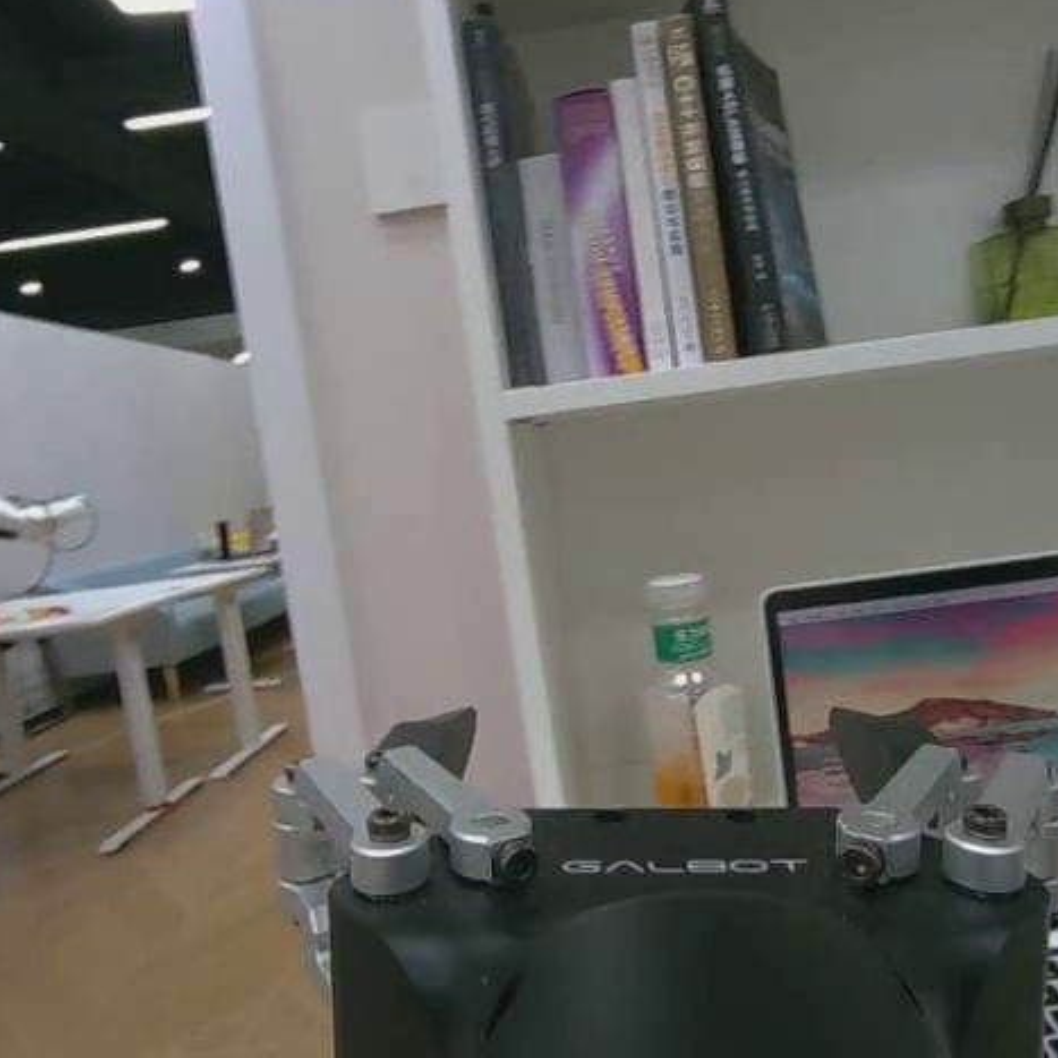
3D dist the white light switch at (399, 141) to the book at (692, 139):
32.6 cm
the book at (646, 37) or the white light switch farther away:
the white light switch
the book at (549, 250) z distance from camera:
63.7 cm
